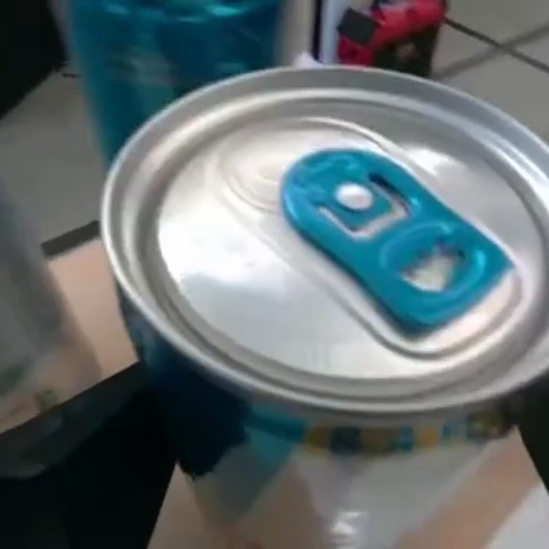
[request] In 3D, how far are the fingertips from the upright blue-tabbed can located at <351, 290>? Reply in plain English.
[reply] The upright blue-tabbed can located at <351, 290> is located 43 millimetres from the end effector's fingertips.
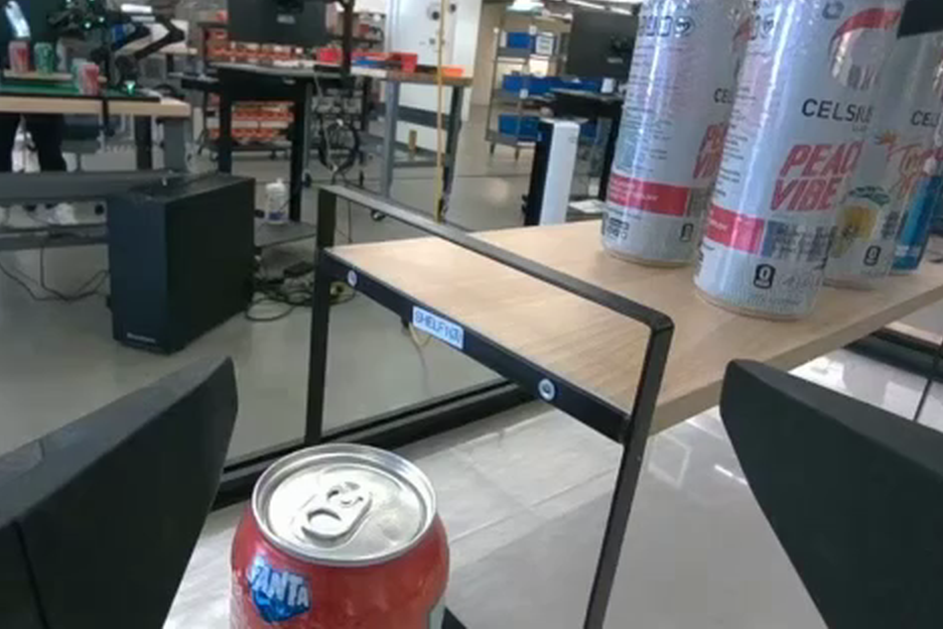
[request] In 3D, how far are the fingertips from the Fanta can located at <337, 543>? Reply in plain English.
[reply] The Fanta can located at <337, 543> is located 93 millimetres from the end effector's fingertips.
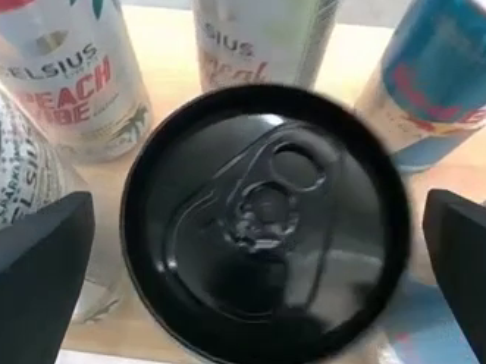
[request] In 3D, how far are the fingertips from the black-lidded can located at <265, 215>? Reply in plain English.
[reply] The black-lidded can located at <265, 215> is located 21 millimetres from the end effector's fingertips.
